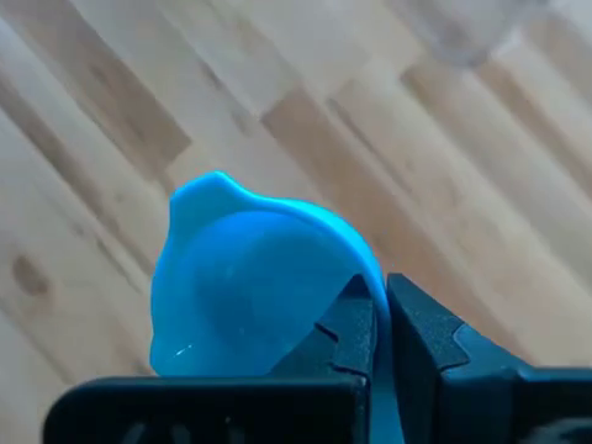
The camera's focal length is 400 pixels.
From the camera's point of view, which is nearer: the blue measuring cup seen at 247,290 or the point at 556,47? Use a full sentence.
Between the blue measuring cup seen at 247,290 and the point at 556,47, the one more in the foreground is the blue measuring cup seen at 247,290.

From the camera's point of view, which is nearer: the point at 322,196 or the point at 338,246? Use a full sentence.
Between the point at 322,196 and the point at 338,246, the one more in the foreground is the point at 338,246.

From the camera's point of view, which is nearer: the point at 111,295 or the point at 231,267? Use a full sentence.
Between the point at 111,295 and the point at 231,267, the one more in the foreground is the point at 231,267.

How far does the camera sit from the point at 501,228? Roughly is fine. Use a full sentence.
From where the picture was taken, the point at 501,228 is about 26 cm away.

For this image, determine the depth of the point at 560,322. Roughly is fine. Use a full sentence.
The point at 560,322 appears at a camera distance of 26 cm.

